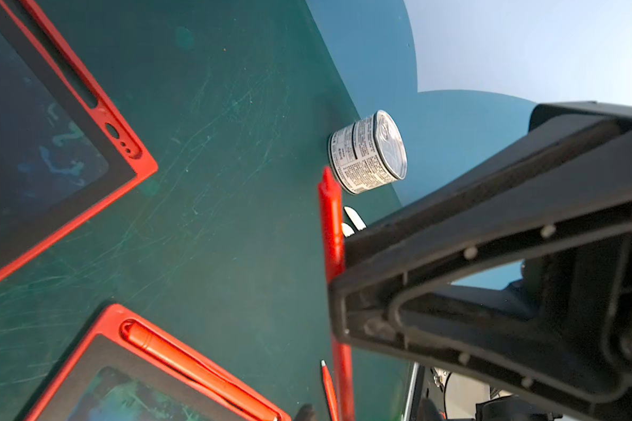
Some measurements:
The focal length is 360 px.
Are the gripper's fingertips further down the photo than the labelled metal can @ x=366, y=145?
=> Yes.
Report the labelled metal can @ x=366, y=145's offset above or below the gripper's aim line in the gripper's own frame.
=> 0.027 metres down.
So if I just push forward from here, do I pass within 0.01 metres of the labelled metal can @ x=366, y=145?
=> No.
